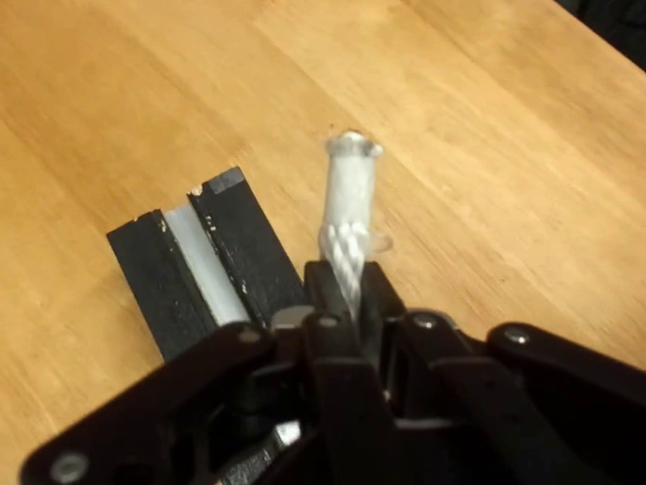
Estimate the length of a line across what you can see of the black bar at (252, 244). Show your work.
True size ≈ 2.6 cm
Endpoints: (222, 261), (274, 233)
Size in the image = √((274 - 222)² + (261 - 233)²) = 59 px
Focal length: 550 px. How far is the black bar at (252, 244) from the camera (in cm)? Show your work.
Depth = focal length × true size / size in the image = 550 × 2.6 / 59 = 24.2 cm
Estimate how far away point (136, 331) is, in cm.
29.1
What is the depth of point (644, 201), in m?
0.300
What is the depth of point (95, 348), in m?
0.289
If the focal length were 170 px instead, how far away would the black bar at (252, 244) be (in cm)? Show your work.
Depth = focal length × true size / size in the image = 170 × 2.6 / 59 = 7.5 cm
